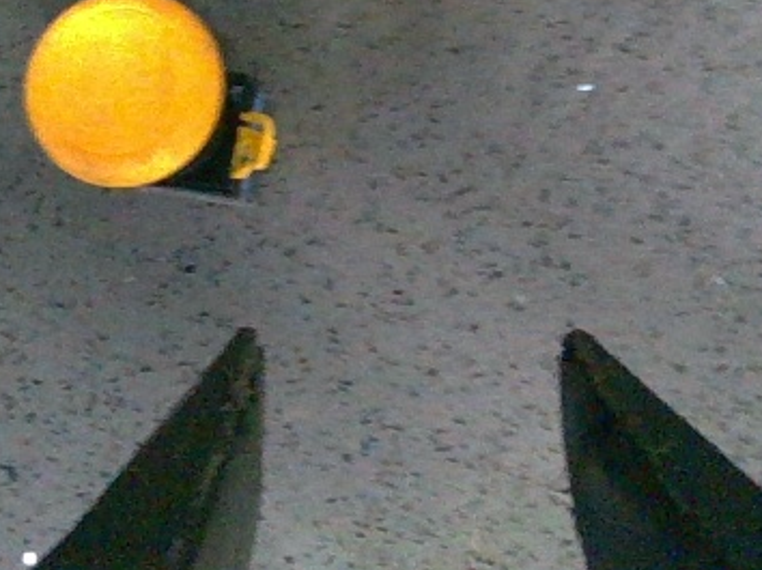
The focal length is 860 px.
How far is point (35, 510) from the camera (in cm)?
21.7
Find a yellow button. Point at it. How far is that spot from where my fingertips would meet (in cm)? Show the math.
Where the fingertips would meet: at (405, 355), depth ≈ 10.0 cm
Yellow button: at (125, 93), depth ≈ 15.4 cm
Ahead = object depth - fingertip depth = 15.4 - 10.0 = 5.4 cm
Right of the fingertips ≈ -4.6 cm
Down from the fingertips ≈ -3.5 cm
Distance = √(ahead² + right² + down²) = √(5.4² + (-4.6)² + (-3.5)²) = 7.9 cm
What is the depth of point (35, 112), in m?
0.16
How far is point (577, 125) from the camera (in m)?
0.22
